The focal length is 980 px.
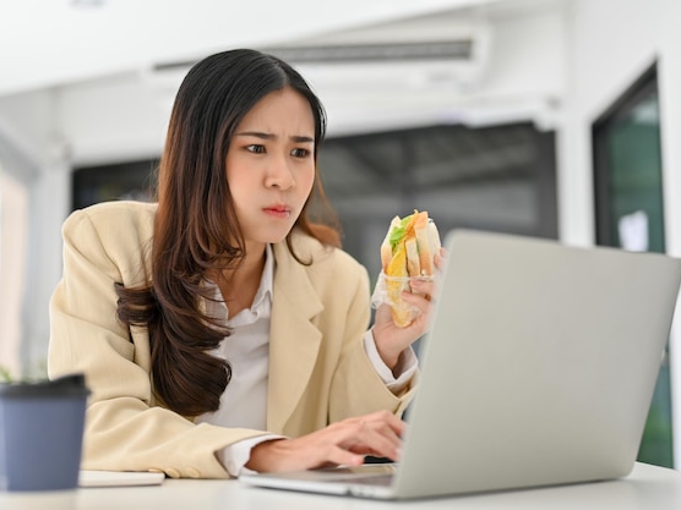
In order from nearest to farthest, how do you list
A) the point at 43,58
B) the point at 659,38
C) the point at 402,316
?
the point at 402,316, the point at 659,38, the point at 43,58

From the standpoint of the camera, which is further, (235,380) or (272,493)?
(235,380)

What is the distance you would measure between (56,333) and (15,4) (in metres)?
3.02

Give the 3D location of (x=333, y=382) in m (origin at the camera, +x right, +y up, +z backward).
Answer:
(-0.01, -0.23, -1.75)

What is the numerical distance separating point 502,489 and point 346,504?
0.22m

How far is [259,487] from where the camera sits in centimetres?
113

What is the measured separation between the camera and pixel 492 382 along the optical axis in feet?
3.31

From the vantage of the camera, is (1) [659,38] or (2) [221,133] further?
(1) [659,38]

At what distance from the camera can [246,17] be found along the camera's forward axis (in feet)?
14.2

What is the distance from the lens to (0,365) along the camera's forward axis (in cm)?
595

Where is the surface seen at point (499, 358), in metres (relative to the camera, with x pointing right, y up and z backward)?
(0.16, -0.11, -1.00)

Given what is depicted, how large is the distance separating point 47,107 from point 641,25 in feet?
13.4

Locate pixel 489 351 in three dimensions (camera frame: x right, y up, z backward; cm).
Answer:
(15, -10, -99)

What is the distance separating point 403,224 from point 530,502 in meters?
0.47

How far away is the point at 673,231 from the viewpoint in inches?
138

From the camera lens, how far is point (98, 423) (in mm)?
1338

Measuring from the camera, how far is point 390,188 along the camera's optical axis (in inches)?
250

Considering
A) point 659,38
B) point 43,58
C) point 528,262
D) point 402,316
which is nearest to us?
point 528,262

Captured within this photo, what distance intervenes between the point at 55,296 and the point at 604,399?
0.84 metres

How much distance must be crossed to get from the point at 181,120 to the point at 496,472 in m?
0.86

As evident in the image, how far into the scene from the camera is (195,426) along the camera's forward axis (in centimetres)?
130

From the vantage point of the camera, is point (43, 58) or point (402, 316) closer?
point (402, 316)

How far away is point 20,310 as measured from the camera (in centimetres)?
631
